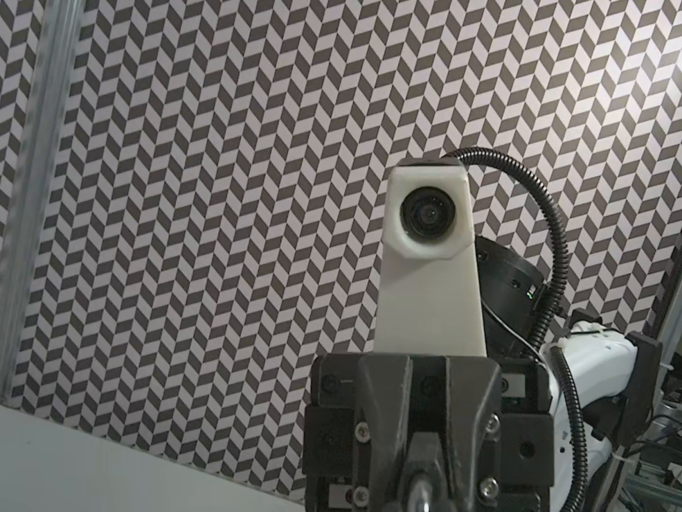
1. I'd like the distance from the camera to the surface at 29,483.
25.6 inches or so.
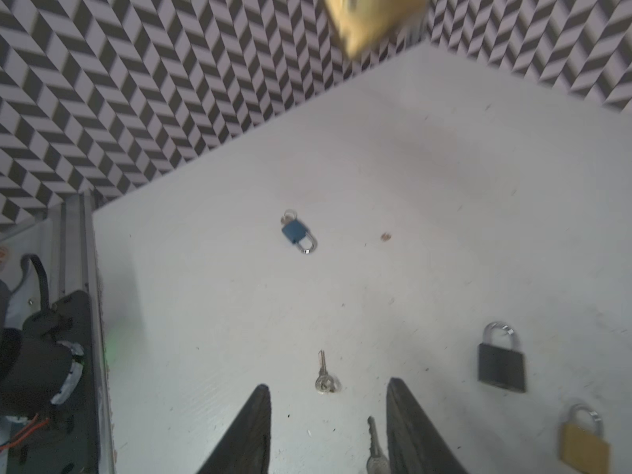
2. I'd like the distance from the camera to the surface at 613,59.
14.7 inches or so.
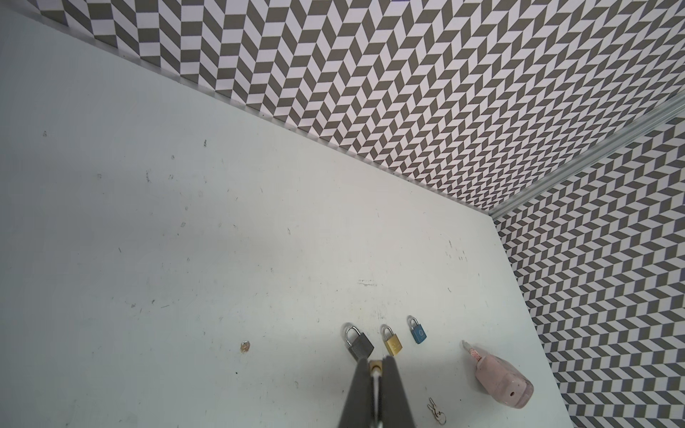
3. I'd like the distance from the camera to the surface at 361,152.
23.3 inches or so.
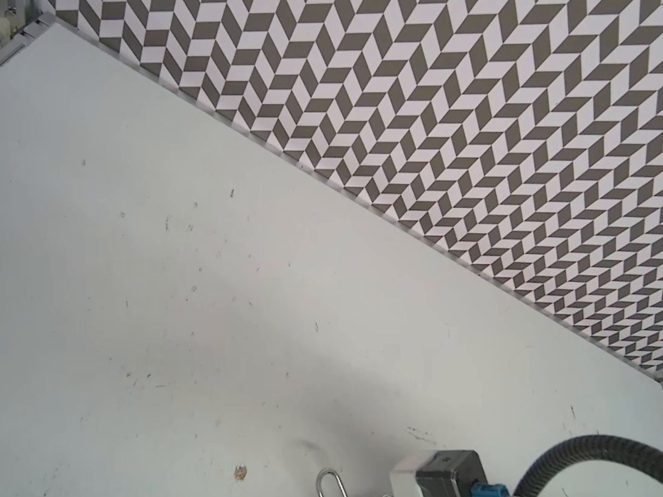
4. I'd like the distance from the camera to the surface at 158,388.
12.2 inches or so.
